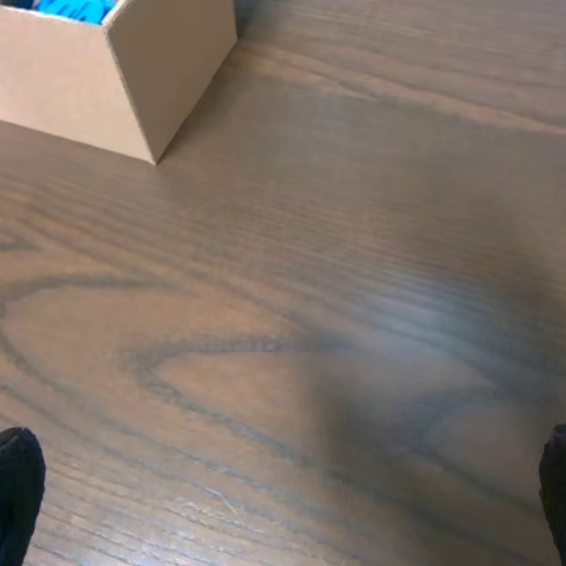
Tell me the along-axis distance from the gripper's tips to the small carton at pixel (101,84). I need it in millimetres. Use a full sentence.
Along where the gripper points, the separation between its tips and the small carton at pixel (101,84) is 228 mm.
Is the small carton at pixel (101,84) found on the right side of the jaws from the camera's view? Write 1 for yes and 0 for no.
0
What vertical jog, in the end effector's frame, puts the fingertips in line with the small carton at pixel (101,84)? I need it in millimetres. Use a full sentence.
In the eye-in-hand camera, the up/down gap between the gripper's aim and the small carton at pixel (101,84) is 53 mm up.
